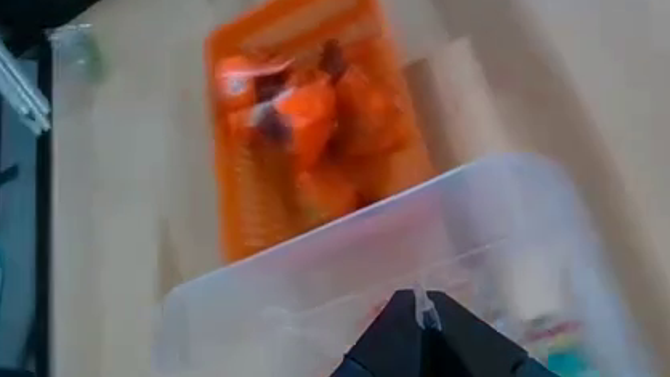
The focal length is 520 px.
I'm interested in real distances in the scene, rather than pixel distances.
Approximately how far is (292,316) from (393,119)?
0.13 m

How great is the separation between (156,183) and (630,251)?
0.32 meters

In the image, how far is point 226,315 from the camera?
32.7 cm

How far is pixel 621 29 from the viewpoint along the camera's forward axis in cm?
25.9

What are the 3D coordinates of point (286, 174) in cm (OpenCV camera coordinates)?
(-2.7, -0.8, 29.8)

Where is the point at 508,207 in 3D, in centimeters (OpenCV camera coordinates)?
(8.9, 1.0, 26.0)

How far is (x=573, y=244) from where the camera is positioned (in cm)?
23.9

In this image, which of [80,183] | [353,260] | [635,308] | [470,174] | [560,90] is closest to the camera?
[470,174]

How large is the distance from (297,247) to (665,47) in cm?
20.2

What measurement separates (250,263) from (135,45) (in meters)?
0.31

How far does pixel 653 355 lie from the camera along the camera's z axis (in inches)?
8.23

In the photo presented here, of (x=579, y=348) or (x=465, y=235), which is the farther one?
(x=465, y=235)

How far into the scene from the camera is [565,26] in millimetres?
275

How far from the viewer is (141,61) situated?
449 mm

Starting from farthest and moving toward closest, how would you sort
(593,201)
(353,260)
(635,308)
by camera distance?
1. (353,260)
2. (593,201)
3. (635,308)

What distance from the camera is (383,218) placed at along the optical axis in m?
0.23

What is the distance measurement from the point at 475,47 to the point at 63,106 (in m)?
0.37

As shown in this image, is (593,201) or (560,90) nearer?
(593,201)

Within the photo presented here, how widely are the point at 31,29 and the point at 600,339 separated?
1.772 feet

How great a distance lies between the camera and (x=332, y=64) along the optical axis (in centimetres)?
30.4

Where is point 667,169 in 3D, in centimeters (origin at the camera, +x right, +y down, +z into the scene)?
(15.4, -0.9, 22.9)

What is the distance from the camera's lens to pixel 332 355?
0.930ft

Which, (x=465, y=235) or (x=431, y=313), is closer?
(x=431, y=313)
